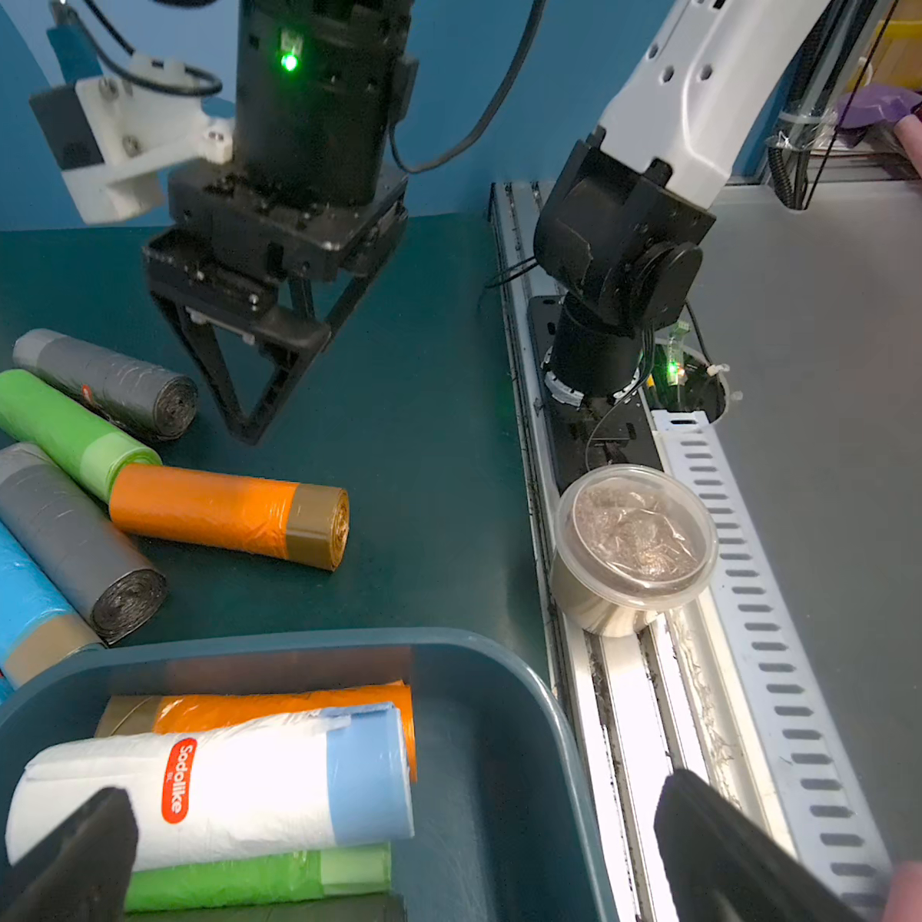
### For alignment with the red sticker seen at (x=178, y=763), would you move the gripper left or right?
To line up with the red sticker seen at (x=178, y=763), the gripper must shift left.

### find the forward offset of the orange roll seen at (x=281, y=520) from the fingertips along the approach axis
Along the tool axis, the orange roll seen at (x=281, y=520) sits beyond the tool tip by 202 mm.

### Determine if the end effector, advanced 100 mm along its pointing direction, would still be short of the red sticker seen at (x=178, y=763). Yes or no?
No.

### How far are the gripper fingertips from the green roll seen at (x=30, y=411)?
From the fingertips, the distance to the green roll seen at (x=30, y=411) comes to 379 mm.

### Left of the end effector or right of it, where's the orange roll seen at (x=281, y=520)?
To grasp the orange roll seen at (x=281, y=520), the jaws have to slide left.

